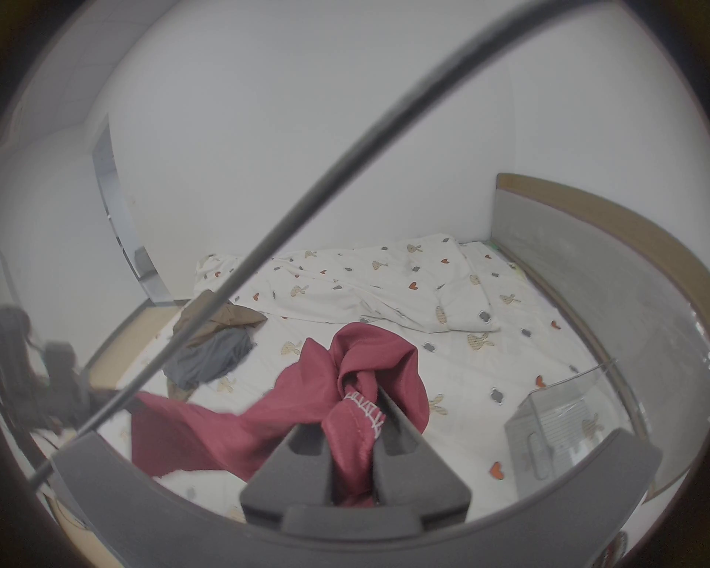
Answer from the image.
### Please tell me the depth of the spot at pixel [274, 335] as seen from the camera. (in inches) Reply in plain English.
I'd estimate 27.1 in.

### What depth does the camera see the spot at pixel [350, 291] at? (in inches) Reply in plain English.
27.4 in, roughly.

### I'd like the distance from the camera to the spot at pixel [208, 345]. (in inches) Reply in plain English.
The camera is 21.1 in from the spot at pixel [208, 345].

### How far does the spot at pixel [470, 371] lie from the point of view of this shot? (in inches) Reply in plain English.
It's 17.4 in away.

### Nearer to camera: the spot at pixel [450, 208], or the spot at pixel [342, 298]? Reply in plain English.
The spot at pixel [342, 298] is nearer the lens.

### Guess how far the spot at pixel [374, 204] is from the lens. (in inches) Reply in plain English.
I'd say 39.9 in.

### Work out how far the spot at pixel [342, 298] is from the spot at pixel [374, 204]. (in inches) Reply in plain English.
The distance is about 23.8 in.

